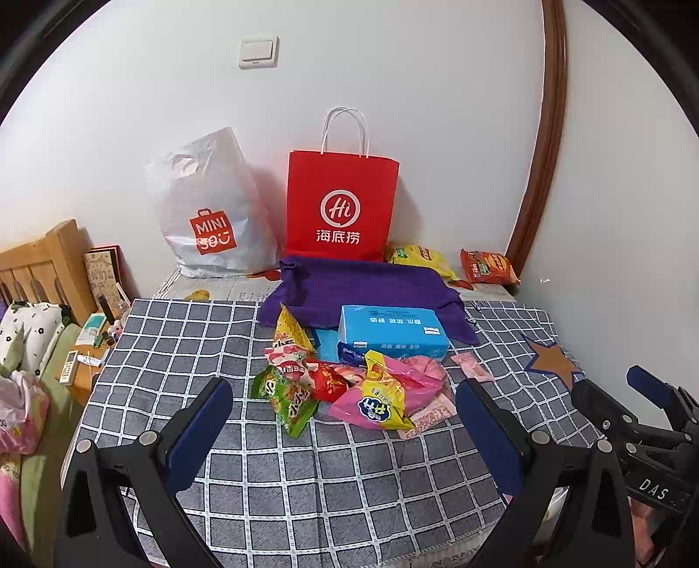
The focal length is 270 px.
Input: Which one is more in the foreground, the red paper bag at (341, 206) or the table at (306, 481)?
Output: table
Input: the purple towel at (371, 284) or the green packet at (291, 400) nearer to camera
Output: green packet
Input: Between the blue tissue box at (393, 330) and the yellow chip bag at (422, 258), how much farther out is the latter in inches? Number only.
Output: 11.3
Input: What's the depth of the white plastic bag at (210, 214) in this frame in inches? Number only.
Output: 18.6
